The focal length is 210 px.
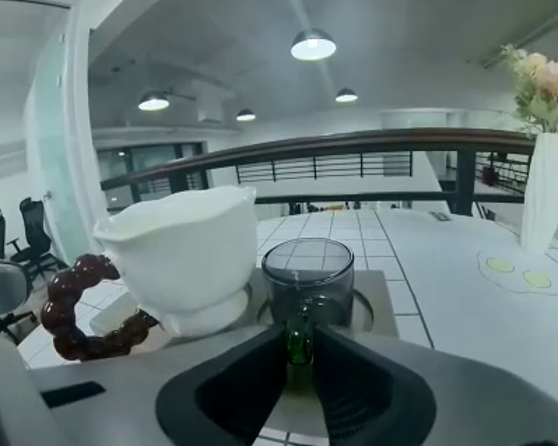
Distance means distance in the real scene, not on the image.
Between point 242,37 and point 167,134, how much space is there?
2784mm

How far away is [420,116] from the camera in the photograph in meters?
4.142

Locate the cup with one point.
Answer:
[308, 276]

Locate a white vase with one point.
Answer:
(540, 206)

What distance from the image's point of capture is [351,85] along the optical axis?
4019mm

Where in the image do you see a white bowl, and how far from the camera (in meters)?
(179, 248), 0.095 meters

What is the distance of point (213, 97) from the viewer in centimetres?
412.7

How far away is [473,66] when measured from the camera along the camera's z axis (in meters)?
2.664

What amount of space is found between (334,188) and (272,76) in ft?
9.937

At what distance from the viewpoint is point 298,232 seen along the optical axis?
46.7 centimetres

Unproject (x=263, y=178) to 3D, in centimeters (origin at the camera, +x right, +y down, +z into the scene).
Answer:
(-45.9, -130.6, 612.4)

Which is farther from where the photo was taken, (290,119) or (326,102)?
(290,119)

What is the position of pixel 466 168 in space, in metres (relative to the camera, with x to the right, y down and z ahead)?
(0.627, -0.189, 0.545)

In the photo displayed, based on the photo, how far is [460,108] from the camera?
3512 mm

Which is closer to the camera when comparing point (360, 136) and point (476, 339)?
point (476, 339)

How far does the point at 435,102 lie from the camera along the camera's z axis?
12.123 ft

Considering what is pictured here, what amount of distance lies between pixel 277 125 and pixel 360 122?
6.931 feet

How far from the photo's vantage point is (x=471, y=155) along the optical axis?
520 millimetres

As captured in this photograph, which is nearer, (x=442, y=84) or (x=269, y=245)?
(x=269, y=245)

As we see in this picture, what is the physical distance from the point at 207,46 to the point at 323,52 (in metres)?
2.315
